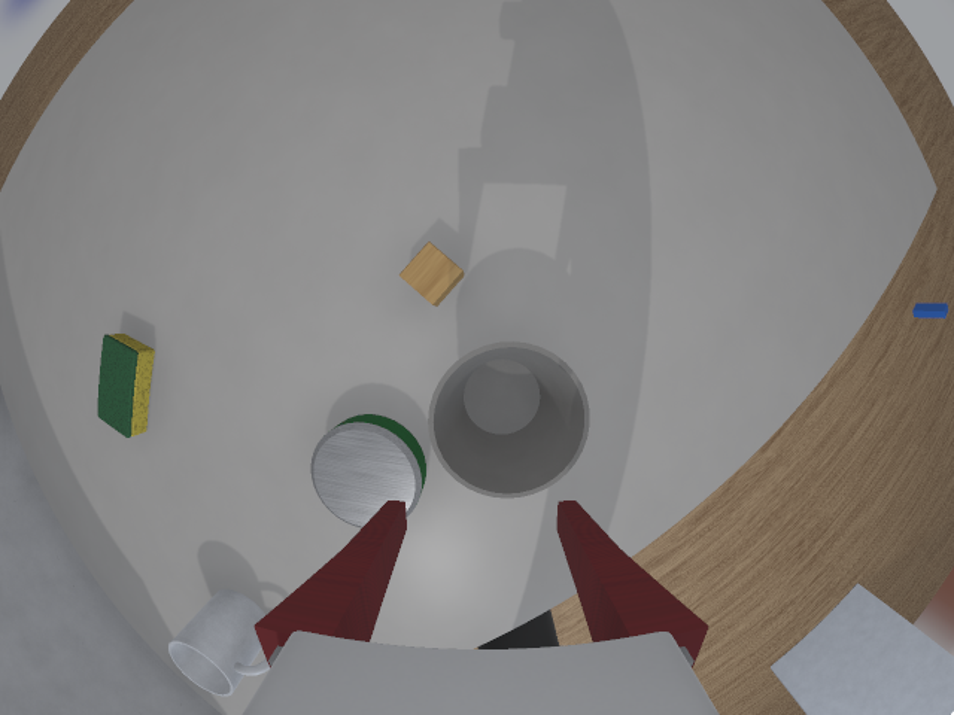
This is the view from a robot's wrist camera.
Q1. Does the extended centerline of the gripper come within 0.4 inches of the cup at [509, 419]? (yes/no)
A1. no

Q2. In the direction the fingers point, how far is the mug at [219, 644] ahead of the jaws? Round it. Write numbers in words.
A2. three inches

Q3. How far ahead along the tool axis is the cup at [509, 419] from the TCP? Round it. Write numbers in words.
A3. six inches

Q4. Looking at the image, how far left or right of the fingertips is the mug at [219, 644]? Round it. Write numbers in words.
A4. nine inches left

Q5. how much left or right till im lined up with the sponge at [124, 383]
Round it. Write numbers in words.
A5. thirteen inches left

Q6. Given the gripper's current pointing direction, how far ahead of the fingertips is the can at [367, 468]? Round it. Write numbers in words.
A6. four inches

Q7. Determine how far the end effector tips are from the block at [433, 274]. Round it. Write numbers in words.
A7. six inches

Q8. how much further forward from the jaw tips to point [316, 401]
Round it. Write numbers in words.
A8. six inches

